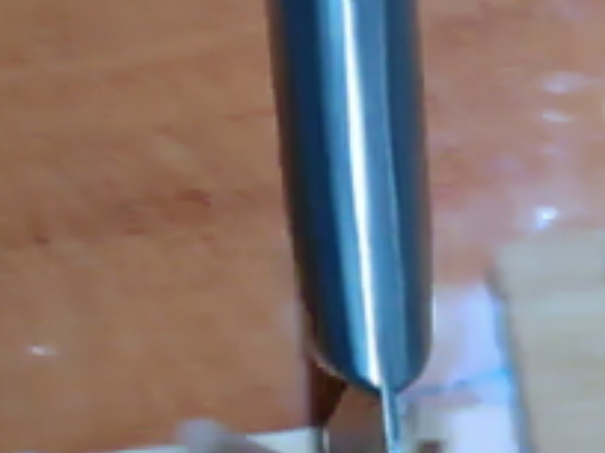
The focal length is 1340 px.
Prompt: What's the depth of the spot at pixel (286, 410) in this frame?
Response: 35.6cm

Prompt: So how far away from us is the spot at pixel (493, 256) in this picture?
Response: 36.6cm

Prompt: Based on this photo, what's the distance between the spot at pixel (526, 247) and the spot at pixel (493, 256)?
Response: 0.9cm

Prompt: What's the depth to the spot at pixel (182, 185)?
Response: 37.3cm

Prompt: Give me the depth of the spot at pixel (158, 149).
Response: 37.6cm

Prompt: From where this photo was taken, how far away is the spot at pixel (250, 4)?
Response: 38.7cm

